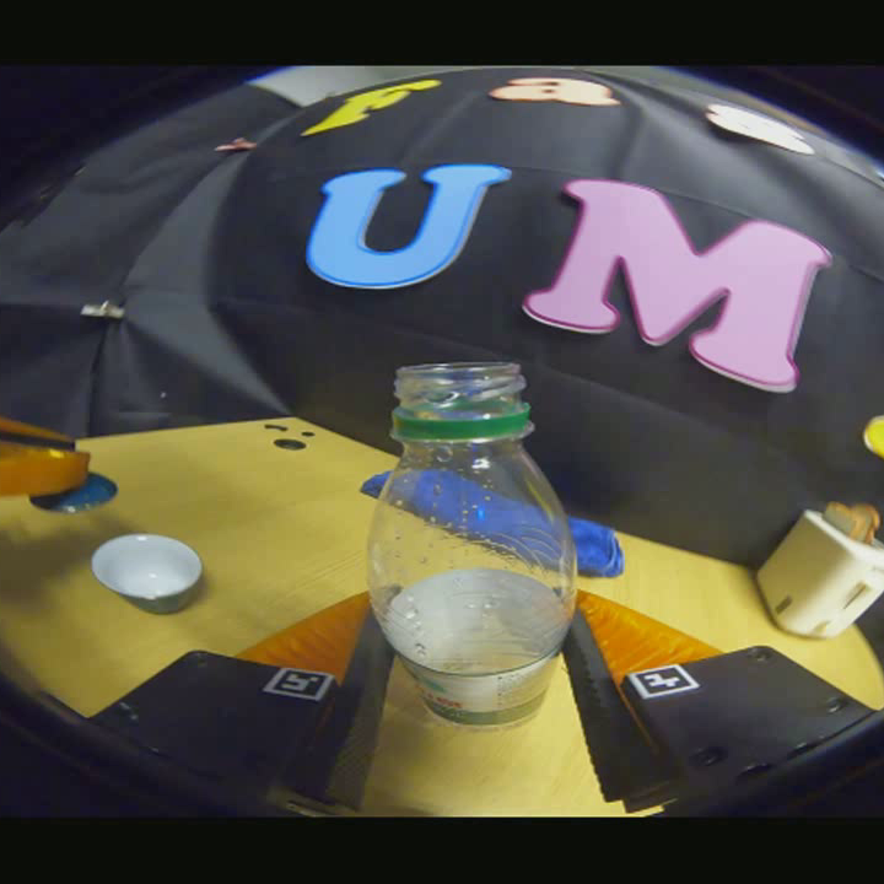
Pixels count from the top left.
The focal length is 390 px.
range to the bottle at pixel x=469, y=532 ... 0.090 metres
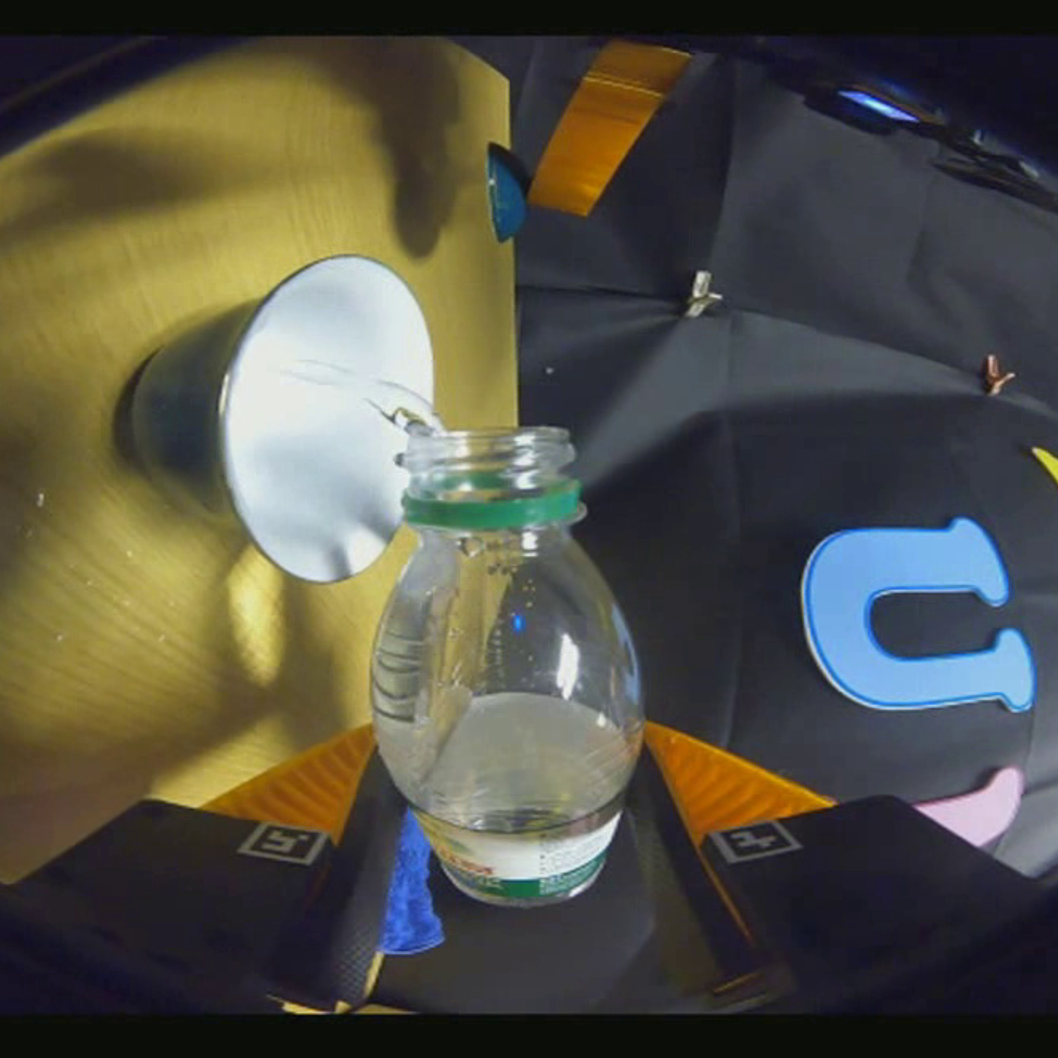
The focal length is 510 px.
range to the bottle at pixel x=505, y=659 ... 0.087 metres
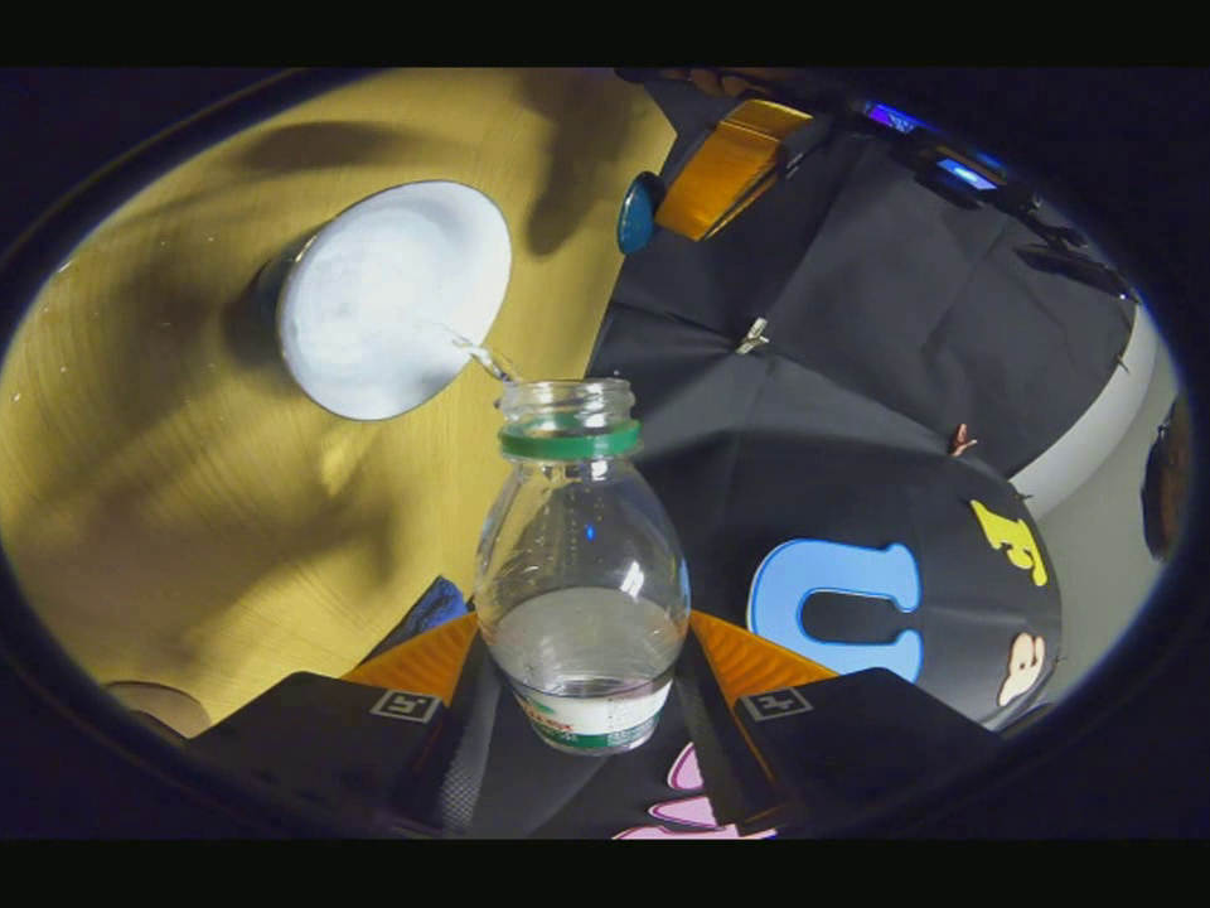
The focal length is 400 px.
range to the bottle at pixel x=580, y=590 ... 0.089 metres
